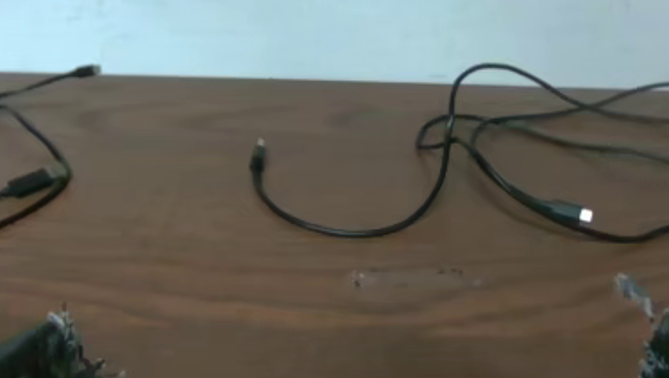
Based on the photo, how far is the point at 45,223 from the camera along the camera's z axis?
0.406 m

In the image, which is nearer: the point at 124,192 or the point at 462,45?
the point at 124,192

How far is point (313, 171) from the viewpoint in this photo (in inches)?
18.39

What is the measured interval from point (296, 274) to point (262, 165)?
0.430 feet

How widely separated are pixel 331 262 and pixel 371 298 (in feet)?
0.129

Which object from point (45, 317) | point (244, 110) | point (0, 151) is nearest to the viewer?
point (45, 317)

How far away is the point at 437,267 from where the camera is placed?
0.373m

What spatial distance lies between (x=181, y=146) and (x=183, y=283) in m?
0.172

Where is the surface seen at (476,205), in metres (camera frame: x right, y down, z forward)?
(0.106, 0.012, 0.432)

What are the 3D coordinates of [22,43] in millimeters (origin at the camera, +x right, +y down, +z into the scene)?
(-329, -153, 608)

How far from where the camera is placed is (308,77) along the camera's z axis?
61.8 centimetres

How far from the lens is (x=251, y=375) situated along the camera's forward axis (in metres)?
0.303

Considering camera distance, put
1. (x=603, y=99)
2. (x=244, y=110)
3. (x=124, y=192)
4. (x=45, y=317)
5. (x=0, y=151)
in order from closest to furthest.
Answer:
(x=45, y=317) → (x=124, y=192) → (x=0, y=151) → (x=244, y=110) → (x=603, y=99)

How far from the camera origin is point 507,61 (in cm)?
60.1

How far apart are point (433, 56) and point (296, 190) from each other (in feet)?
0.816

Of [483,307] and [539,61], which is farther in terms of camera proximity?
[539,61]

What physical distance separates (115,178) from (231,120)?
0.406 feet

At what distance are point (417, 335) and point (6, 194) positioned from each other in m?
0.315

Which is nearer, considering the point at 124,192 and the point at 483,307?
the point at 483,307

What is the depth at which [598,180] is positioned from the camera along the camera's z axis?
46.2 cm

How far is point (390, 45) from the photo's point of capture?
0.597 m

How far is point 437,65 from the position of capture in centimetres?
60.6

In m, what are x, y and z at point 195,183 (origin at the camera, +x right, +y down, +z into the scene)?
(-0.107, -0.005, 0.450)
